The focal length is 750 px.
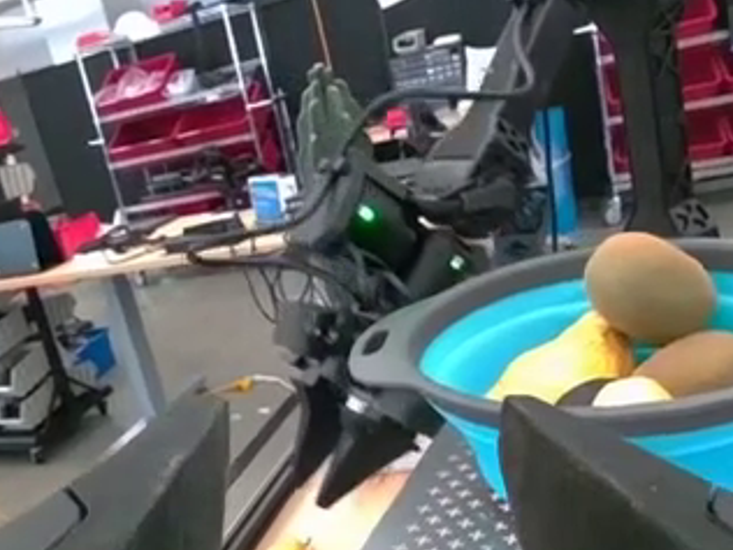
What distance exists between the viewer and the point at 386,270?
1.739ft

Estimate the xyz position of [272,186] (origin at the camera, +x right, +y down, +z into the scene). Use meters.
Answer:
(-0.330, -0.302, 2.586)

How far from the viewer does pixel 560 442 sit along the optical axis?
88 millimetres

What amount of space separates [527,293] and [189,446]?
15.09 inches

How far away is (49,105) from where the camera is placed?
5.464 metres

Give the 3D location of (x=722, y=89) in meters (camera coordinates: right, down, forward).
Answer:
(1.958, -1.023, 4.366)

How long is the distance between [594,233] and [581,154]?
44.6 cm

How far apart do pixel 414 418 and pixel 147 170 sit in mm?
5267

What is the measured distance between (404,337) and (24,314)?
124.56 inches

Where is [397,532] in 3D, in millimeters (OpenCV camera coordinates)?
(14, 122, 352)

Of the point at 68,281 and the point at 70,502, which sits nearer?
the point at 70,502

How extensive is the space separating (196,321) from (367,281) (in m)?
4.074

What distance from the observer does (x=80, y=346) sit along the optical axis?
11.517 ft

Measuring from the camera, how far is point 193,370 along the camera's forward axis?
368.3 centimetres

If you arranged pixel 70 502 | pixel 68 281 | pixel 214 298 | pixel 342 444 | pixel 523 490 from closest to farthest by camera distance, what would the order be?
pixel 70 502 < pixel 523 490 < pixel 342 444 < pixel 68 281 < pixel 214 298

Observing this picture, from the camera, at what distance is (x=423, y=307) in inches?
17.42

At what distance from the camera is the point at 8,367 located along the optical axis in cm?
305.2

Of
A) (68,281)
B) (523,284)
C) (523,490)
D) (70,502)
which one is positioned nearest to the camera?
(70,502)

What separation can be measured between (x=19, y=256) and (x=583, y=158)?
9.896 ft

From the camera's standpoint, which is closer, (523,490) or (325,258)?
(523,490)

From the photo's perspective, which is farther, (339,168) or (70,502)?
(339,168)

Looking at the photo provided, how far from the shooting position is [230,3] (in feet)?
17.346

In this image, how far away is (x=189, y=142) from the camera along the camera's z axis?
5317mm
